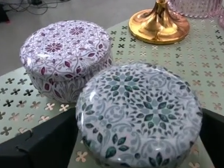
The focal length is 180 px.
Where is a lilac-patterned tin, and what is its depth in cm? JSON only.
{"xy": [66, 52], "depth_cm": 11.3}
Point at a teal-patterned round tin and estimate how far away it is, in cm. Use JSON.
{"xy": [141, 116], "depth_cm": 7.9}
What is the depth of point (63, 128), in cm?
8.4
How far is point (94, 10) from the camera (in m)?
2.344
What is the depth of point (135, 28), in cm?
19.7
